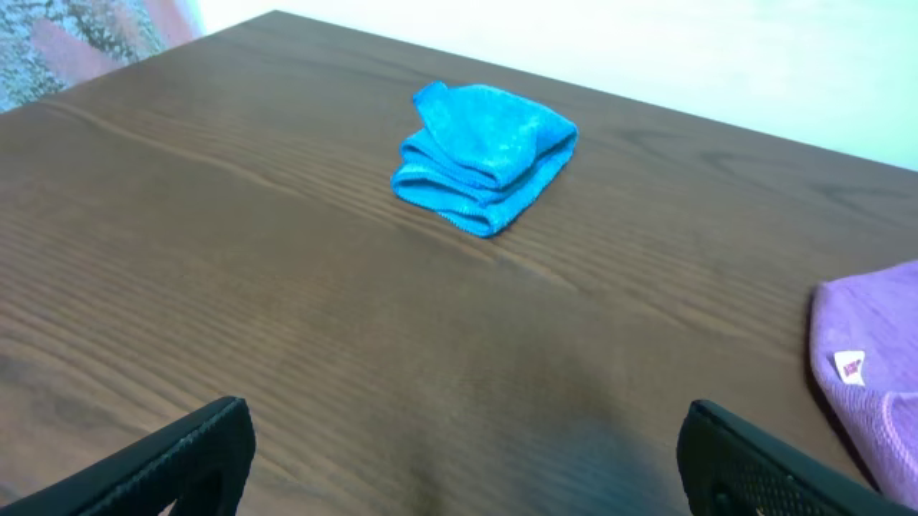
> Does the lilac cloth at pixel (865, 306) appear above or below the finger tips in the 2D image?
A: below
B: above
B: above
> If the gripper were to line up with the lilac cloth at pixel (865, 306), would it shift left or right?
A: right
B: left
A: right
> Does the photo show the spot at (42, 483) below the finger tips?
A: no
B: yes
B: yes
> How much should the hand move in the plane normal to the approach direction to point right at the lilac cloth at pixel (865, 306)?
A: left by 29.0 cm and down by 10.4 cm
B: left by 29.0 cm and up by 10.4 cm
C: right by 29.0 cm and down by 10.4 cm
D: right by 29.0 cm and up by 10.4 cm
C: right by 29.0 cm and down by 10.4 cm
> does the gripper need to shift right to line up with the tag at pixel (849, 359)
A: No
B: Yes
B: Yes
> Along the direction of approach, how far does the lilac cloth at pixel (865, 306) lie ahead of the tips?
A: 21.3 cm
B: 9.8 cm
A: 21.3 cm
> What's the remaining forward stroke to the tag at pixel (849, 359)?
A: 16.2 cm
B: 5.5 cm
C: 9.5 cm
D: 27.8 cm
A: 16.2 cm
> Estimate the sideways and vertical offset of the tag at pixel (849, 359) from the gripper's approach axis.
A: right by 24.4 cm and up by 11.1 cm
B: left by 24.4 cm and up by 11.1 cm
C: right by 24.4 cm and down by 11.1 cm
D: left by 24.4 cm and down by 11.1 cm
C: right by 24.4 cm and down by 11.1 cm
